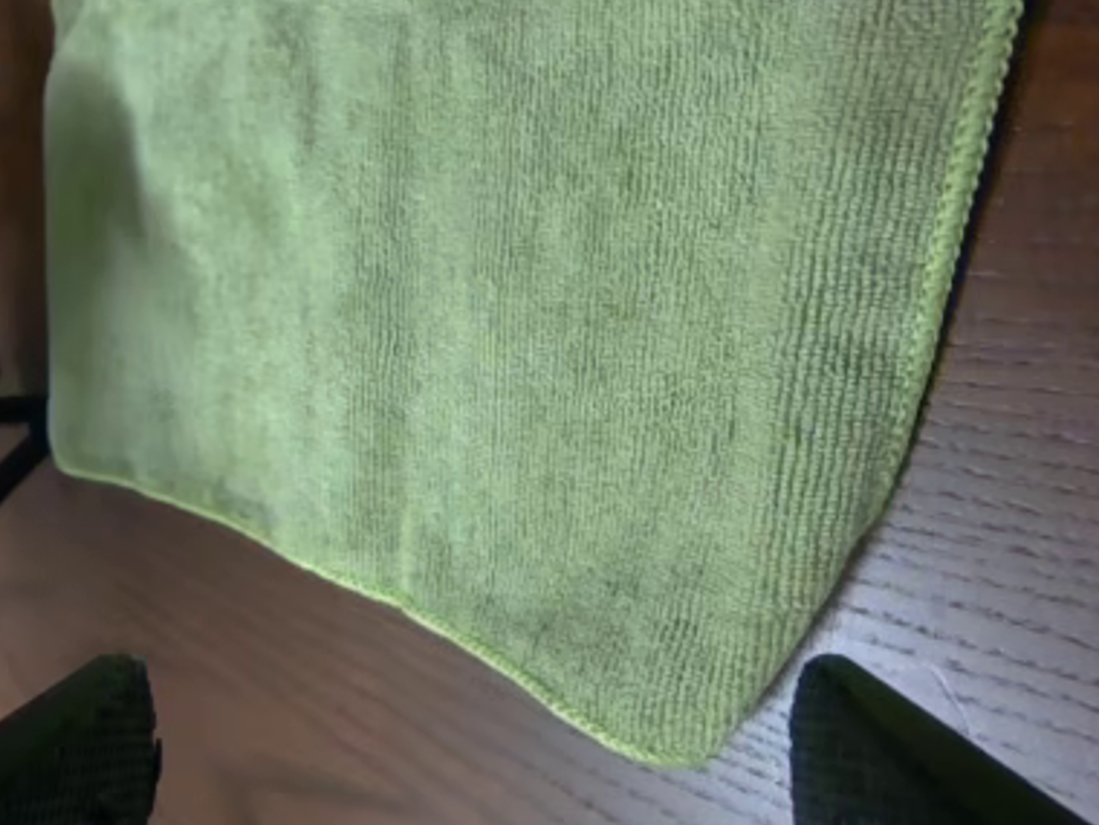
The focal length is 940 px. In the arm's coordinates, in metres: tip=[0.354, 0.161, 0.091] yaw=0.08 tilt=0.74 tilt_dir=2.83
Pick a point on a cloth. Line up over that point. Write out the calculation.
Cloth: at (519, 131)
Spot straight below the gripper: (819, 509)
Error right in the picture: about -0.073 m
Error up in the picture: about 0.070 m
Picture right, in the arm's axes = (cos(yaw), sin(yaw)) = (cos(0.08), sin(0.08)) = (0.997, 0.080)
Picture up, in the arm's axes = (-sin(yaw), cos(yaw)) = (-0.080, 0.997)
Move = error right * picture right + error up * picture up = -0.073 * (0.997, 0.080) + 0.070 * (-0.080, 0.997) = (-0.078, 0.064) m
New position = tip + move = (0.354, 0.161) + (-0.078, 0.064) = (0.276, 0.225) m
Length of the move = sqrt((-0.078)^2 + 0.064^2) = 0.101 m
Already lined up (within 0.02 m)? 0.101 >= 0.02, so no
